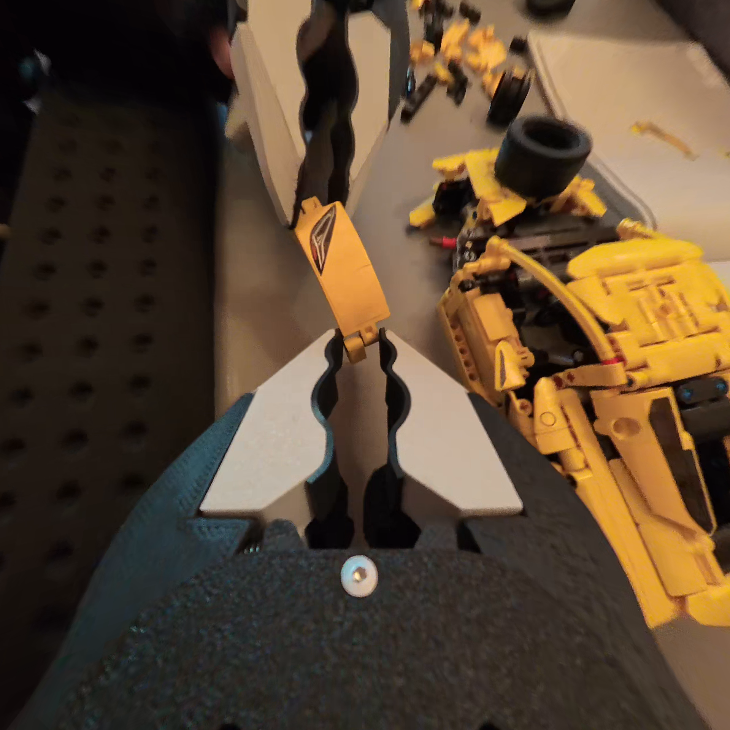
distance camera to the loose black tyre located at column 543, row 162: 0.15 m.
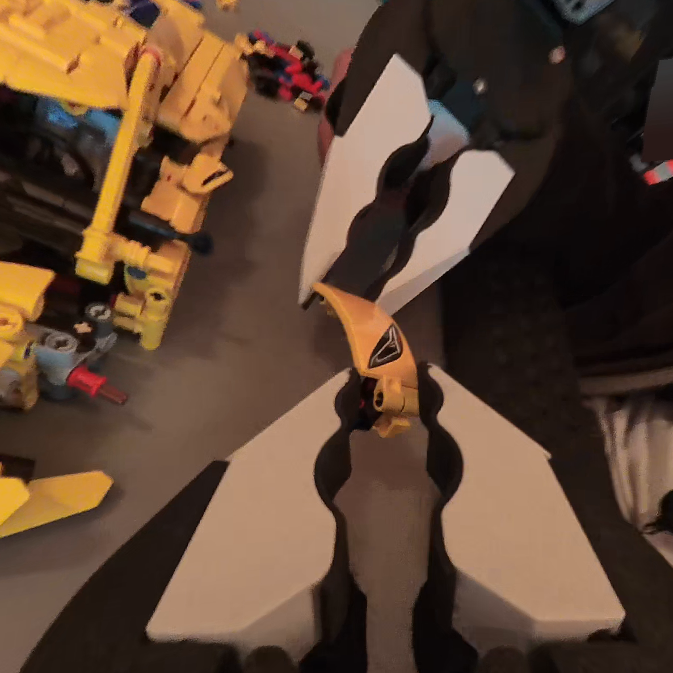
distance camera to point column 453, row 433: 0.10 m.
